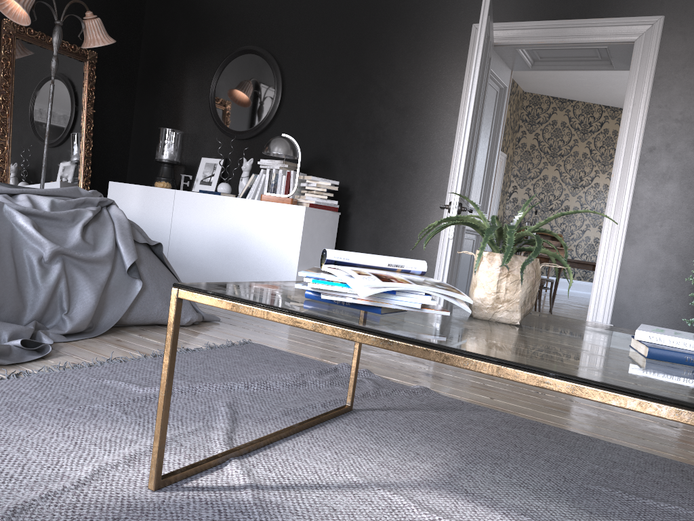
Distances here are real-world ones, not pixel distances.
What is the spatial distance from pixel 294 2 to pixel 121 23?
208 cm

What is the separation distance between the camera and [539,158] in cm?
1211

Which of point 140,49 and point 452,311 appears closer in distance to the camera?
point 452,311

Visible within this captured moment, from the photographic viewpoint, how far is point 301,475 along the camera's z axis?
1.83 meters

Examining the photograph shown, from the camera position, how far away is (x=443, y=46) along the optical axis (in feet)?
16.4

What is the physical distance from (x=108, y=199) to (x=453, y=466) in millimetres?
2706

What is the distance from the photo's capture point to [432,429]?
2450 millimetres

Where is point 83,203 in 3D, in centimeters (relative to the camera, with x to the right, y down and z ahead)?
(-157, -41, 357)

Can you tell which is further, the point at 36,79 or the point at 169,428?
the point at 36,79

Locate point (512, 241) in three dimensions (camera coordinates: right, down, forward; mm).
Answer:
(431, -80, 1563)

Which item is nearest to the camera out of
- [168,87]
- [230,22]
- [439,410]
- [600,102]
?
[439,410]

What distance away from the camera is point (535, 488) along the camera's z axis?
198 centimetres

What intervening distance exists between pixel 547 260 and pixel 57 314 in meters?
5.10

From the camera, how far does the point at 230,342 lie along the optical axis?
140 inches

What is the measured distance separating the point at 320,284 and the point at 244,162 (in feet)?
14.3

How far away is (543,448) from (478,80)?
2414 mm

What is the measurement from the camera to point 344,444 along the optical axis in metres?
2.14

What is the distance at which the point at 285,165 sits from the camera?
17.7 feet

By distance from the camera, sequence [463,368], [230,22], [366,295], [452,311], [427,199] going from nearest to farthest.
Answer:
[463,368], [366,295], [452,311], [427,199], [230,22]

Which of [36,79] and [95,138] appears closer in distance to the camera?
[36,79]

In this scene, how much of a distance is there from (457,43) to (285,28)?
178 cm

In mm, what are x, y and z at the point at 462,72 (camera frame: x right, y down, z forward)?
(946, -1639, 4922)

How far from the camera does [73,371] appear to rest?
2540mm
